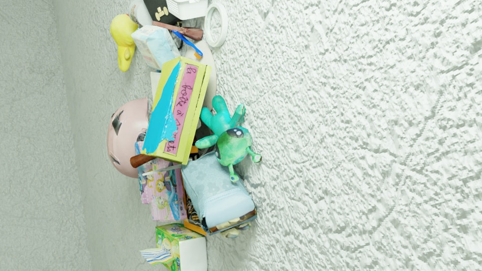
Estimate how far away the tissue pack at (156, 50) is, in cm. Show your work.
Endpoints: (136, 29), (161, 70)
Actual size ~ 12.9 cm
Size in pixels = sqrt((161 - 136)**2 + (70 - 29)**2) = 48 px
Focal length ~ 440 px
Depth = focal length * actual size / size in pixels = 440 * 12.9 / 48 = 118.2 cm
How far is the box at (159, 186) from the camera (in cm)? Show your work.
Endpoints: (160, 159), (160, 221)
Actual size ~ 16.7 cm
Size in pixels = 221 - 159 = 62 px
Depth = focal length * actual size / size in pixels = 440 * 16.7 / 62 = 118.5 cm
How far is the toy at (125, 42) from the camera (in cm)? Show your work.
Endpoints: (127, 14), (120, 69)
Actual size ~ 18.9 cm
Size in pixels = sqrt((127 - 120)**2 + (69 - 14)**2) = 55 px
Depth = focal length * actual size / size in pixels = 440 * 18.9 / 55 = 151.2 cm
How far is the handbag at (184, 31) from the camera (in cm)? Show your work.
Endpoints: (152, 24), (202, 34)
Actual size ~ 12.0 cm
Size in pixels = sqrt((202 - 152)**2 + (34 - 24)**2) = 51 px
Depth = focal length * actual size / size in pixels = 440 * 12.0 / 51 = 103.5 cm
